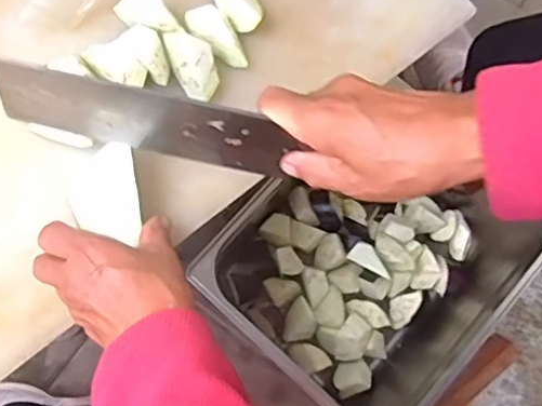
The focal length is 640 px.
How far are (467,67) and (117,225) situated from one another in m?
0.488

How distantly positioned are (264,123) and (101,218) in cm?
15.6

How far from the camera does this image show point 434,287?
32.11 inches

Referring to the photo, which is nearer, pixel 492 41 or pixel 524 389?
pixel 492 41

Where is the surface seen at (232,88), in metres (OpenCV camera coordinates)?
(-0.033, -0.097, 0.533)

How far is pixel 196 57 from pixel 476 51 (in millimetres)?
401

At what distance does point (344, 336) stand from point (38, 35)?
483 mm

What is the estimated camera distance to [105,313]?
40.6 cm

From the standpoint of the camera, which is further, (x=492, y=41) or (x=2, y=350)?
(x=492, y=41)

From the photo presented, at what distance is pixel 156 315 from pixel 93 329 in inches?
2.46

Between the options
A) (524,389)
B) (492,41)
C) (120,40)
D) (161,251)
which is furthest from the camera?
(524,389)

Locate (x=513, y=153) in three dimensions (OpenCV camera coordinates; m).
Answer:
(0.117, -0.025, 0.338)

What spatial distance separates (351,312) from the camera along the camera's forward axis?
801mm

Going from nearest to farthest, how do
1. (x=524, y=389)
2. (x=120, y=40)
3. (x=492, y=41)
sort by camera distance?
(x=120, y=40) → (x=492, y=41) → (x=524, y=389)

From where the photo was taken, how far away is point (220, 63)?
532 mm

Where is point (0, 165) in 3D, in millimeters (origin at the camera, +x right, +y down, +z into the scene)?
(-220, -30, 494)

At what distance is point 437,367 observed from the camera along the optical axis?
0.806 meters

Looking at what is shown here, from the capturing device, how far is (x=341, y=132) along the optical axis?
364mm

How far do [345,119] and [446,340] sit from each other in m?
0.519

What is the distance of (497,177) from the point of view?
1.124ft

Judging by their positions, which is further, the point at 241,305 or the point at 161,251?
the point at 241,305

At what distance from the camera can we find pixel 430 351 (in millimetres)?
810

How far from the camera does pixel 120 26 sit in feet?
1.731
